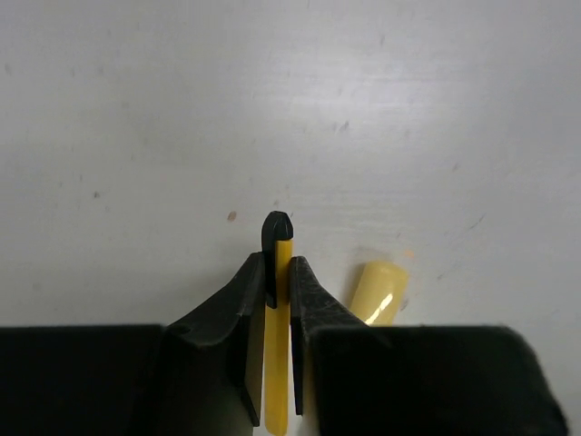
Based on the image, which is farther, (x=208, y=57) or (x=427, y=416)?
(x=208, y=57)

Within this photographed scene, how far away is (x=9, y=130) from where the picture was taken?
0.176 m

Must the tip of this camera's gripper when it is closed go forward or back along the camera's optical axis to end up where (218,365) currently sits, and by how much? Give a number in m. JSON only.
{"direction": "back", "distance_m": 0.096}

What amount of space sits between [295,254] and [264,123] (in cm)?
7.3

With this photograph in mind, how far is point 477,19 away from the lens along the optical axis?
20.0 cm

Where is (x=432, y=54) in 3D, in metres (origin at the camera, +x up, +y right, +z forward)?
(0.095, 0.079, 0.199)

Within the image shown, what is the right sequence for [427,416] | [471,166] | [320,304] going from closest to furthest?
[427,416]
[320,304]
[471,166]

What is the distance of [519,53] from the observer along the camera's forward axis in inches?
8.06

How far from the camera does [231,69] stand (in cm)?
18.6

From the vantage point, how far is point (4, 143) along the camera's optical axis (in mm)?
176

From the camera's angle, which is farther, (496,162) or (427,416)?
(496,162)

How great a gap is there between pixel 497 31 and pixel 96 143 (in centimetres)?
23.0

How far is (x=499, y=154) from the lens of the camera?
207mm

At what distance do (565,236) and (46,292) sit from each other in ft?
0.978

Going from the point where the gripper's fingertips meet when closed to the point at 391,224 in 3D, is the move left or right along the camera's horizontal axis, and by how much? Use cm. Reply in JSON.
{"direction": "right", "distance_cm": 6.2}

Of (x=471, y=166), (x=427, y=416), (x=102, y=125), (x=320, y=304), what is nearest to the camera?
(x=427, y=416)

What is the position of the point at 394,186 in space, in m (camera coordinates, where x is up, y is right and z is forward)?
(0.021, 0.057, 0.201)

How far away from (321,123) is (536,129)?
13.0 centimetres

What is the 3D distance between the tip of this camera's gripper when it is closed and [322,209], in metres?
0.057

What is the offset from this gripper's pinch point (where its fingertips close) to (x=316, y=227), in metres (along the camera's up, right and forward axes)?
(0.014, 0.019, 0.047)

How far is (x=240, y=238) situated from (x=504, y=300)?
163mm

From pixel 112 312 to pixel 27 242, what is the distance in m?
0.055

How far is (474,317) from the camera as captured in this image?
0.694 feet

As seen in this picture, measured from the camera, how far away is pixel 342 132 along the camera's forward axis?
19.5 cm

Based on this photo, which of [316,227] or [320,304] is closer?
[320,304]

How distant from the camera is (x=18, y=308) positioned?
7.13 inches

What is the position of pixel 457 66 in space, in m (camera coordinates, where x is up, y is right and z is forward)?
(0.089, 0.094, 0.201)
